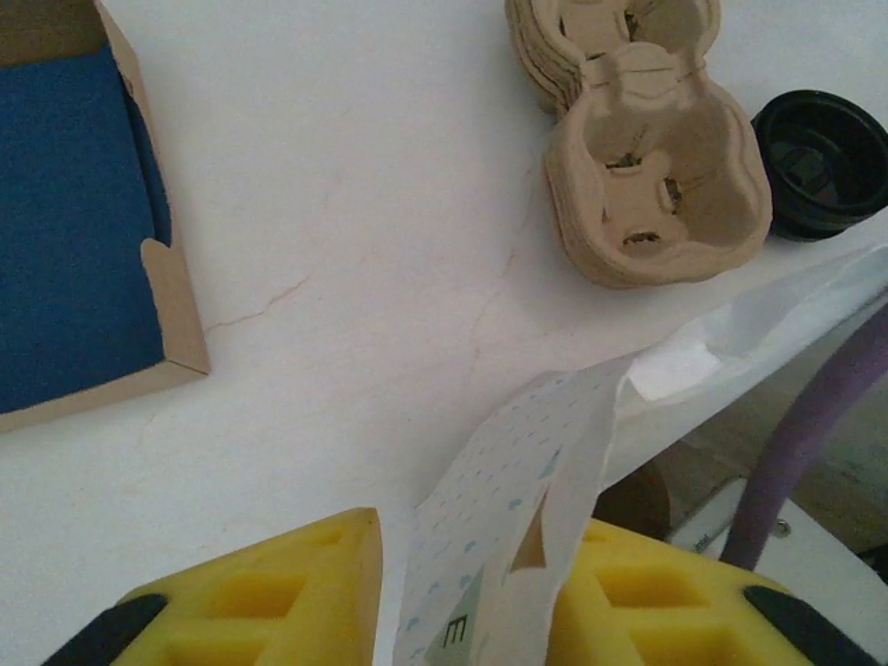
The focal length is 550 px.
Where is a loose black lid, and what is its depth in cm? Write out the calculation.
Pixel: (822, 146)
Opposite edges: (813, 90), (837, 234)
Size in the image = sqrt((837 - 813)^2 + (234 - 90)^2) = 146 px
Actual size ≈ 9.1 cm
Depth = focal length * actual size / size in the image = 550 * 9.1 / 146 = 34.3 cm
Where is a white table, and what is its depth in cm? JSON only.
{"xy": [348, 208], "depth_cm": 32.7}
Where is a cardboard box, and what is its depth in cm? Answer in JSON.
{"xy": [154, 250], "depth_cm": 26.2}
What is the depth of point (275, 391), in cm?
30.4
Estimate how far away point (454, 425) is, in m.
0.312
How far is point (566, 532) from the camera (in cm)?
7.1
